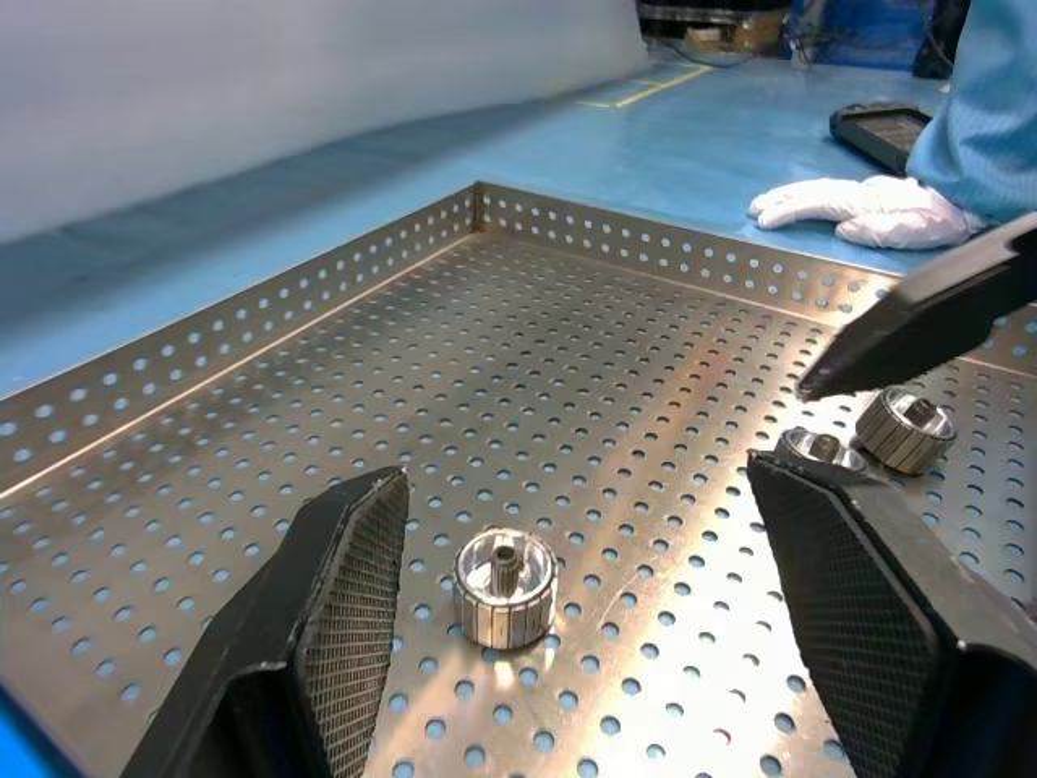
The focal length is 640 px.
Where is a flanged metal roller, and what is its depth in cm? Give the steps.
Pixel: (506, 568)
Edges: (505, 529), (505, 649)
Apparent size = 649 − 529 = 120 px
Real size ≈ 4.0 cm
Distance = focal length × real size / apparent size = 640 × 4.0 / 120 = 21.3 cm
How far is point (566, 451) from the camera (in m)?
0.30
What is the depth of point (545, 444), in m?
0.30
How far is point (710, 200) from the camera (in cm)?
59.1
